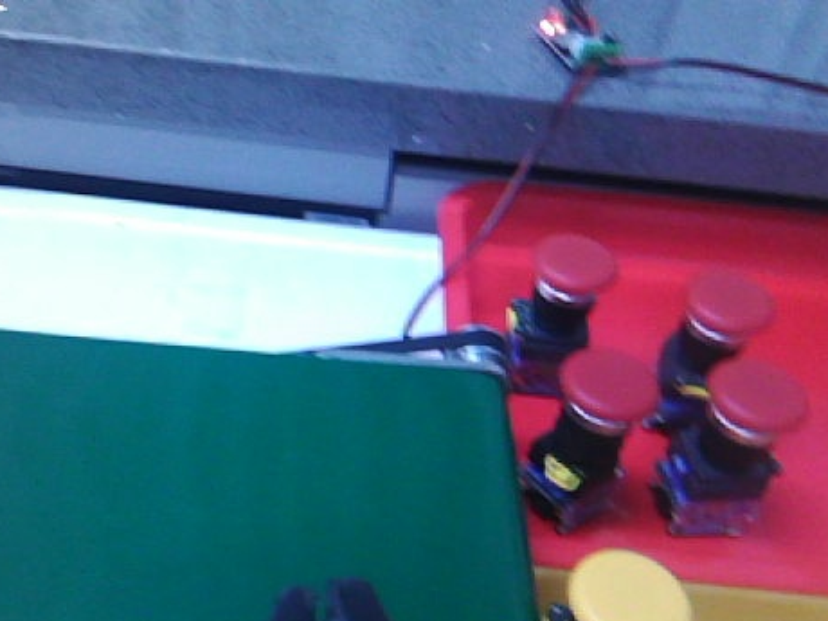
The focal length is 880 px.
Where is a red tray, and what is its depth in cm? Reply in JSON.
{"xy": [827, 539], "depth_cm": 39.7}
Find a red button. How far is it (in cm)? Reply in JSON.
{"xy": [607, 382], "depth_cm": 34.2}
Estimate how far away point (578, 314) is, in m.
0.401
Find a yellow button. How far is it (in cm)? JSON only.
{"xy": [627, 602], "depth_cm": 27.8}
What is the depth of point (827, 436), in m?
0.442
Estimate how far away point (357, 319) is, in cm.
47.7
